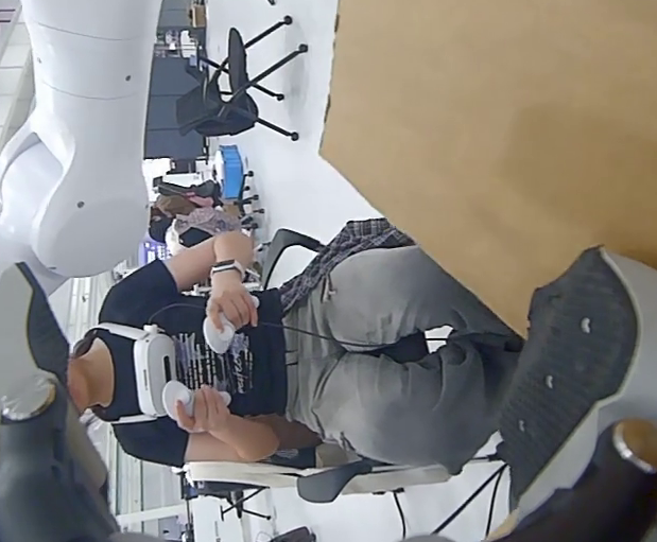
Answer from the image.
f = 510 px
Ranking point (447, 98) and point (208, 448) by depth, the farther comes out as point (208, 448).
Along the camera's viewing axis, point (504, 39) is 0.13 metres out.
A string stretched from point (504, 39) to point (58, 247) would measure 0.35 metres.
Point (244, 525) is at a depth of 4.14 metres.
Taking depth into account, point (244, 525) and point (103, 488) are 4.57 metres apart.
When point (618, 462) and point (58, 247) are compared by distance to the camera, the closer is point (618, 462).
